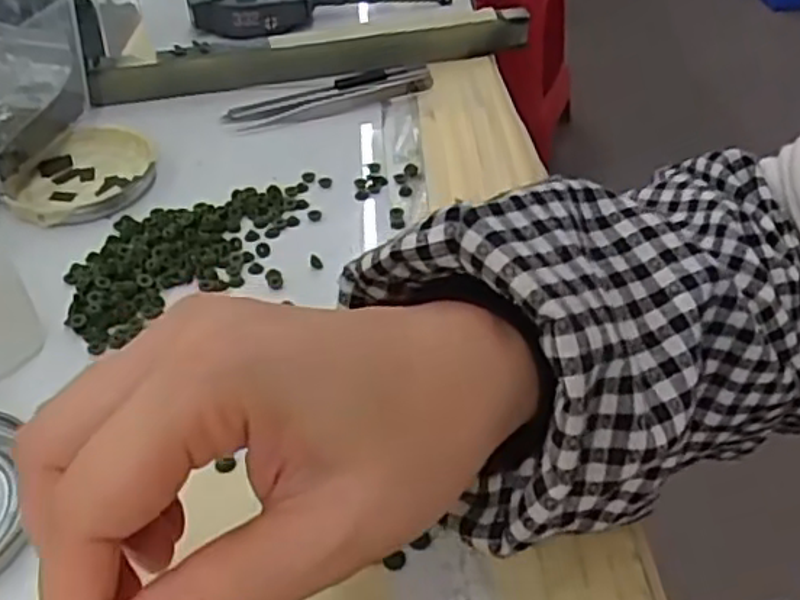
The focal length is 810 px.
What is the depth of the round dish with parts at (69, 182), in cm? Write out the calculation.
Edges: (30, 222), (138, 132)
Actual size ≈ 7.6 cm
Size in the image = √((138 - 30)² + (222 - 132)²) = 141 px
Distance = focal length · actual size / size in the image = 810 · 7.6 / 141 = 43.7 cm
